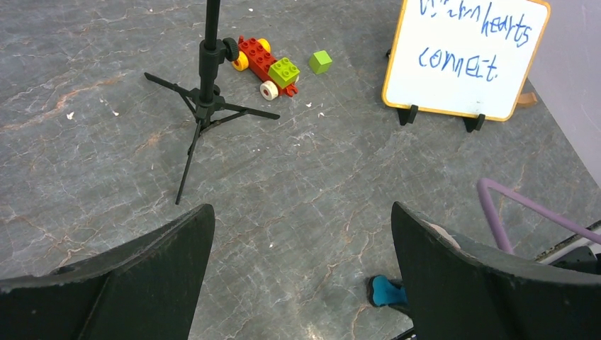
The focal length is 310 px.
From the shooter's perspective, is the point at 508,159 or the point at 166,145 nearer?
the point at 166,145

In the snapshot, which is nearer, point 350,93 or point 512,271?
point 512,271

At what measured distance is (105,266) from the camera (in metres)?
0.077

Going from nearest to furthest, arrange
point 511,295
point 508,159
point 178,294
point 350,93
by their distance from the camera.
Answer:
point 511,295 → point 178,294 → point 350,93 → point 508,159

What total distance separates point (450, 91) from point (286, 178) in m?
0.337

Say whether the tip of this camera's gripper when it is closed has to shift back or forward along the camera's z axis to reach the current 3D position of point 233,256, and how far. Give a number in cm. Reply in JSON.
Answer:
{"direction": "forward", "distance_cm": 21.6}

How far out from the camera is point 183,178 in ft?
1.191

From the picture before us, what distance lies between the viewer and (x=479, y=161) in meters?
0.566

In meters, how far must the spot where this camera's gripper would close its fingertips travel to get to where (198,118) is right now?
0.249

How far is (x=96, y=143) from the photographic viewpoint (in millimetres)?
362

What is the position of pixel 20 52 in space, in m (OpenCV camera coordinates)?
(-0.350, -0.145, 0.374)

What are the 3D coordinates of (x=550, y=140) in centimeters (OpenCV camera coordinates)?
(53.9, -6.7, 66.6)

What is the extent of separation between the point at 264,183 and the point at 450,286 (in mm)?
339

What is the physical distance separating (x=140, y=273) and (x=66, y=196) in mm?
331

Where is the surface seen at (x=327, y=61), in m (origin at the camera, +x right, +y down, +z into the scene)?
(0.036, -0.180, 0.501)

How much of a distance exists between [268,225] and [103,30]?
354 millimetres

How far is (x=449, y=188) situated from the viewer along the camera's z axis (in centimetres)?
51.5

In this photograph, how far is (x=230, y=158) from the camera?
0.411m

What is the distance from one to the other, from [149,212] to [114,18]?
0.294 m

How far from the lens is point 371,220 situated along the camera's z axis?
0.444 meters

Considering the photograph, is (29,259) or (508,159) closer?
(29,259)

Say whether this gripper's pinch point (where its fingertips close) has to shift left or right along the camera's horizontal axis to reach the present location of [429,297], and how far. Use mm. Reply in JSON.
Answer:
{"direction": "right", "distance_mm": 44}

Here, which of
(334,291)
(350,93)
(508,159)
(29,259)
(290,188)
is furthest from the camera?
(508,159)

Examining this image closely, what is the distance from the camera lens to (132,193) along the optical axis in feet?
1.165

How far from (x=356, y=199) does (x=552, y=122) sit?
0.573 metres

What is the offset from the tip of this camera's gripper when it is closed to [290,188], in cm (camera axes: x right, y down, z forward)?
(-1.9, 0.6, 27.3)

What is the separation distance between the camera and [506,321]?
64 millimetres
